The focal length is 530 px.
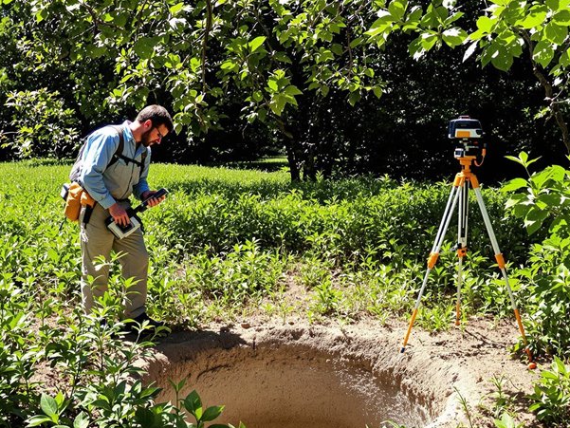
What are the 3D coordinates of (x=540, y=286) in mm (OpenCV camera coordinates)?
(1737, 490, 3651)

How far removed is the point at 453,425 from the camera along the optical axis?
314 cm

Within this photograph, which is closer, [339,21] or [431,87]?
[339,21]

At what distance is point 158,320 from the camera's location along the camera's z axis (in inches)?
175

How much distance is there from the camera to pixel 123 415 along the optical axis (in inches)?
85.8

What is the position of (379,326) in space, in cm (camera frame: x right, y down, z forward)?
(83, 98, 465)

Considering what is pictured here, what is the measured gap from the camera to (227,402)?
431 centimetres

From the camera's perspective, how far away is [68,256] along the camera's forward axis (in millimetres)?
4921

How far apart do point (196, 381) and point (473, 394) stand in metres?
2.04

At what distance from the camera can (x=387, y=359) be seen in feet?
14.0

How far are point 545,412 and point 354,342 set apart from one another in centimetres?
166

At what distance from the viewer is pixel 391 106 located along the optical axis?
47.3ft

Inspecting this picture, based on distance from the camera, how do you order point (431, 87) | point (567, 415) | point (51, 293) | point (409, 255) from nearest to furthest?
1. point (567, 415)
2. point (51, 293)
3. point (409, 255)
4. point (431, 87)

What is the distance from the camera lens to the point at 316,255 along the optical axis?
6.23 m

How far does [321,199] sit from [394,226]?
2.29 metres

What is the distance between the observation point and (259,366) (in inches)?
176

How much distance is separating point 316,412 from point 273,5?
10.7ft

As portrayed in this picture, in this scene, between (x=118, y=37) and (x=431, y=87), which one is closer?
(x=118, y=37)

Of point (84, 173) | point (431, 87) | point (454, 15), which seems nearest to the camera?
point (454, 15)

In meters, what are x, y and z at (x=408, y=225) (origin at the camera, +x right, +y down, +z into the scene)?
(1.40, 0.13, 6.04)

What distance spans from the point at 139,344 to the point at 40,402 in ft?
1.80

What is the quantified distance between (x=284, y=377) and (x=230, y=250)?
7.99 feet
